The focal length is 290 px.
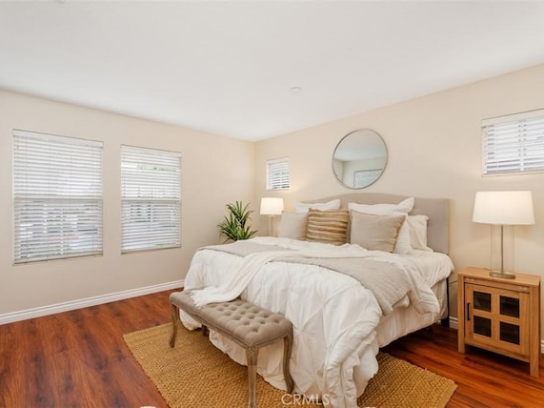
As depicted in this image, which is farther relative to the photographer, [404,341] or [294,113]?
[294,113]

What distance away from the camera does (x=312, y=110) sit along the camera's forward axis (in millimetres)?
3677

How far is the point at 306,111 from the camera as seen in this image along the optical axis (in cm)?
371

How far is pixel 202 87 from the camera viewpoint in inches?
116

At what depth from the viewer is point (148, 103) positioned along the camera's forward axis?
133 inches

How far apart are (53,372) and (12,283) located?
153 cm

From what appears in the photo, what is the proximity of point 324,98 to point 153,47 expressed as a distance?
6.13ft

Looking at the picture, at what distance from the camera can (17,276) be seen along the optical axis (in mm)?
3024

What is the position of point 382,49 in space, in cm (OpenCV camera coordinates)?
(86, -122, 229)

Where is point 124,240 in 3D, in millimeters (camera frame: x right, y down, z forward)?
(-2013, 498, 3833)

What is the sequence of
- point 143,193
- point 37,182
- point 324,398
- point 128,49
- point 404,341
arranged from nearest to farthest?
point 324,398, point 128,49, point 404,341, point 37,182, point 143,193

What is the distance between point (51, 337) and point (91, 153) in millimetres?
2121

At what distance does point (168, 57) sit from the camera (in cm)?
236

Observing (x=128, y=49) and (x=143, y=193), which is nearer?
(x=128, y=49)

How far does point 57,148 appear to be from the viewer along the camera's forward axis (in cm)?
331

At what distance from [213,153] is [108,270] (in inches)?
93.3

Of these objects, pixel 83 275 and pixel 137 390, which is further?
pixel 83 275

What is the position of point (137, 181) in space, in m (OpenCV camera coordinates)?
(-1.90, -0.32, 3.98)

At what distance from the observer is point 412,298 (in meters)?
2.19

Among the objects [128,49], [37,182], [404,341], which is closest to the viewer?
[128,49]

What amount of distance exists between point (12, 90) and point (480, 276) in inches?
189

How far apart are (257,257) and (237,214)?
8.23 ft

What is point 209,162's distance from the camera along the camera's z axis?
4.78m
